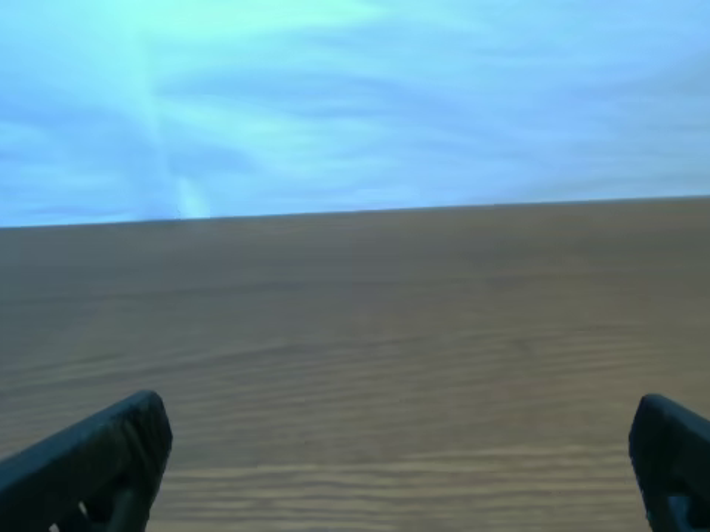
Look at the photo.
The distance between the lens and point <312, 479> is 12.5 inches.
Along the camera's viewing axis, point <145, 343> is 17.7 inches out.
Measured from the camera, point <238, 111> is 23.0 inches away.
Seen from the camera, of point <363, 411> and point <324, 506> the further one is point <363, 411>.
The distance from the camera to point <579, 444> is 12.8 inches.
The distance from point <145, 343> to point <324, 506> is 9.3 inches.
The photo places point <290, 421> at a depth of 14.2 inches.
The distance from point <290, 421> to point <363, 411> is 2.1 inches.
